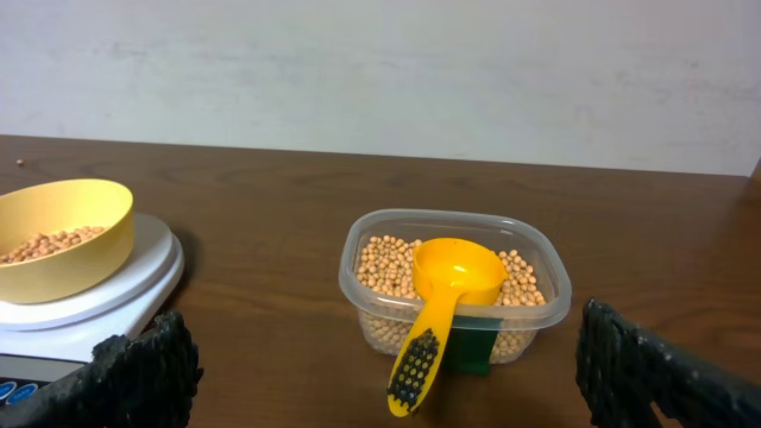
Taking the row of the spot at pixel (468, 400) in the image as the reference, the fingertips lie above it.
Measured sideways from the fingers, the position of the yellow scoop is 60 mm right.
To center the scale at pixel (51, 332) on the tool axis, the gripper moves 231 mm left and 118 mm down.
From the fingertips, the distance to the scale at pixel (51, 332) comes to 294 mm.
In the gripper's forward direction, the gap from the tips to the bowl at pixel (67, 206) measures 231 mm.
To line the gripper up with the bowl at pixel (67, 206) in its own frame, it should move 271 mm left and 62 mm down.
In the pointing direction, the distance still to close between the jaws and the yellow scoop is 168 mm.
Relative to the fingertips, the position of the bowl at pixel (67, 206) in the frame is higher.
